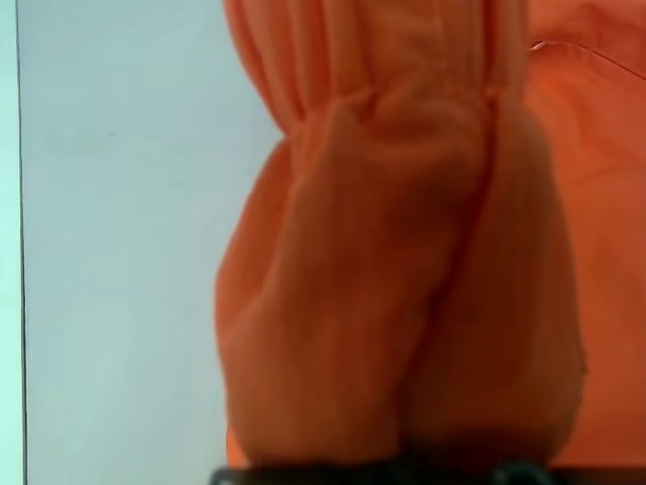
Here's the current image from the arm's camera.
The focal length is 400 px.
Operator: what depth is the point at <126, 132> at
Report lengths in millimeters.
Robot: About 291 mm.
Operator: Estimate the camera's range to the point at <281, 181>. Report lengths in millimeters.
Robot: About 90 mm.
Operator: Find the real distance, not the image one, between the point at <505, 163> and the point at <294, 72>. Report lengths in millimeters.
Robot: About 48 mm.
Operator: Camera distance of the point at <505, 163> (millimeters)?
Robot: About 82 mm.
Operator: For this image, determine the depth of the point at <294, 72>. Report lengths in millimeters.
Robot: About 87 mm.
